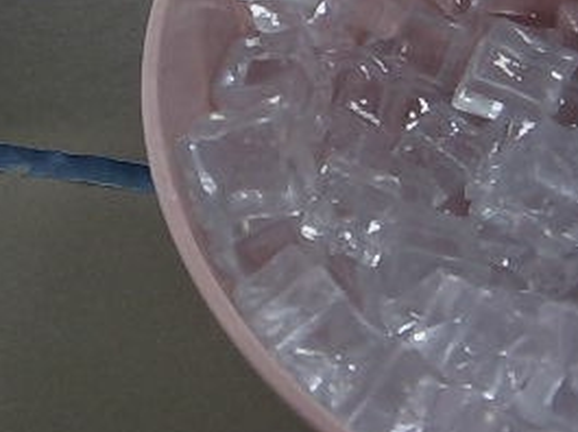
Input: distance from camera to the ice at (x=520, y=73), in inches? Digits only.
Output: 10.4
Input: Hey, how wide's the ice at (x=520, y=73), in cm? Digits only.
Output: 2.5
